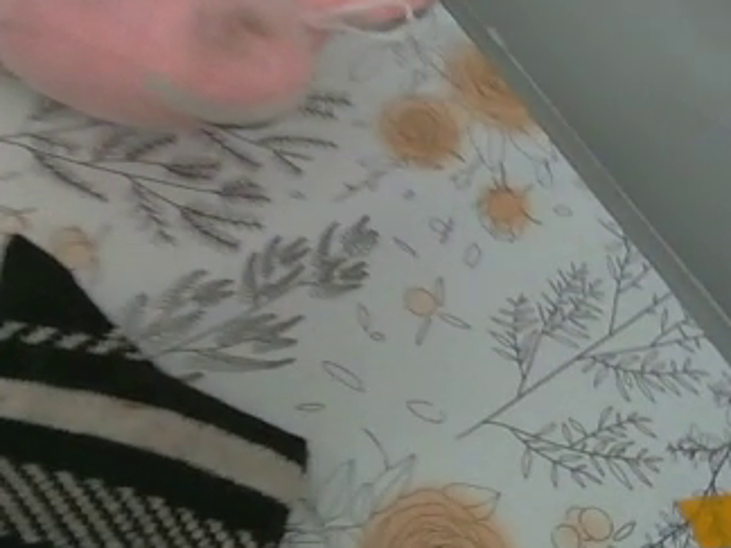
The spot at pixel x=111, y=508 lies at roughly 20.0 cm from the camera.
Looking at the spot at pixel x=549, y=535 and the spot at pixel x=725, y=192, the one further back is the spot at pixel x=725, y=192.
The distance between the lens and the spot at pixel x=23, y=305 is 21.3 cm.
From the viewpoint of this photo, the spot at pixel x=305, y=16 is 21.7 cm away.
The direct distance between the spot at pixel x=725, y=192 and the spot at pixel x=111, y=508 works out to 24.8 cm.
Relative to the camera, the spot at pixel x=420, y=456 sits at a depth of 24.1 cm.
